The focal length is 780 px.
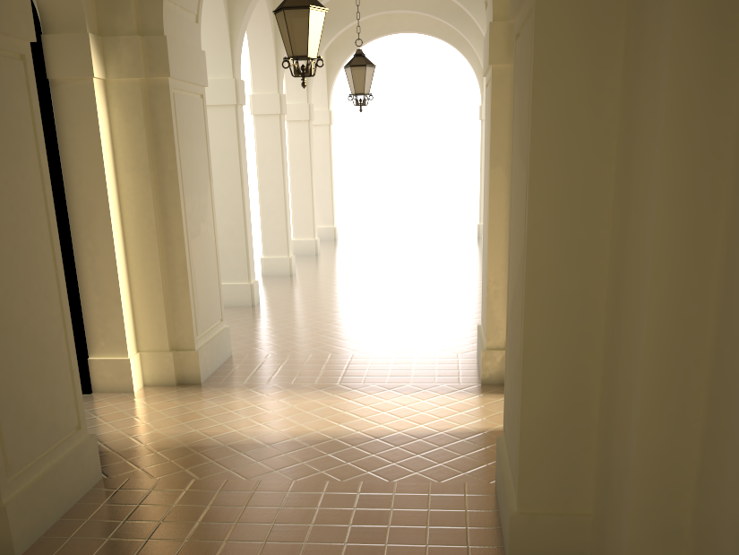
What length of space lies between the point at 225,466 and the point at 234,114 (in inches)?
348

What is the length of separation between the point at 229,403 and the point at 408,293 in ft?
24.4

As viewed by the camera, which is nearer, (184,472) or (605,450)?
(605,450)

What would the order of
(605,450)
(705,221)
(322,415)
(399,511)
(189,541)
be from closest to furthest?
(705,221) < (605,450) < (189,541) < (399,511) < (322,415)

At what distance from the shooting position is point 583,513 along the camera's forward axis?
16.4 ft

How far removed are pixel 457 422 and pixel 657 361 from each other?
4.46 metres

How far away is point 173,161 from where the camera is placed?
9478mm

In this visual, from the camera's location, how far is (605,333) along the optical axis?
15.5 ft

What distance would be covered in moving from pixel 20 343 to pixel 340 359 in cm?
557

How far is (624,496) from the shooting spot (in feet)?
13.3

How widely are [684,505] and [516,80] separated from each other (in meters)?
3.15

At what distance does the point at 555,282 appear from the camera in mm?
4788

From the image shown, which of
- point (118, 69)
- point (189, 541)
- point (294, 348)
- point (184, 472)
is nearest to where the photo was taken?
point (189, 541)

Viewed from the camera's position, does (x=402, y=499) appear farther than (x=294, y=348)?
No

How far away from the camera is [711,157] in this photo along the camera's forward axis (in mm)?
3649

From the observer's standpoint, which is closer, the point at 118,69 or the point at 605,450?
the point at 605,450

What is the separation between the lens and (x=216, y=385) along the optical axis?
31.8ft

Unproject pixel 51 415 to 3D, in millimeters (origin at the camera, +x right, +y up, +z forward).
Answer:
(-2532, -1089, 6157)

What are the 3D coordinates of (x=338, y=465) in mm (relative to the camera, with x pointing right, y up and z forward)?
(-288, -1706, 7004)

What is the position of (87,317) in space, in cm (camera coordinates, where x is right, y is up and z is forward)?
(-338, -49, 946)

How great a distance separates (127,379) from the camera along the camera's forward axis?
9478 millimetres

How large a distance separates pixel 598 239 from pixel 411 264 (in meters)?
15.3

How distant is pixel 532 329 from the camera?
15.9 feet
